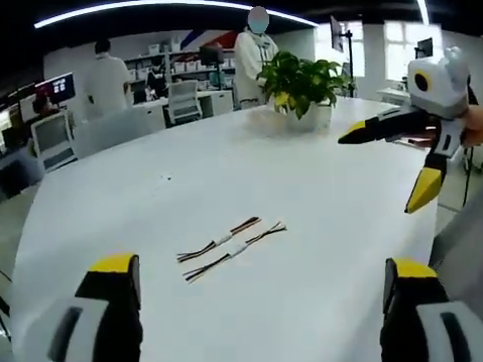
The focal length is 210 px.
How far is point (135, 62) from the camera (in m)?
4.51
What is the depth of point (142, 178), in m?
0.53
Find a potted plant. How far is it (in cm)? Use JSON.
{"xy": [303, 86], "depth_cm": 75.7}
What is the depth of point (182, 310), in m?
0.20
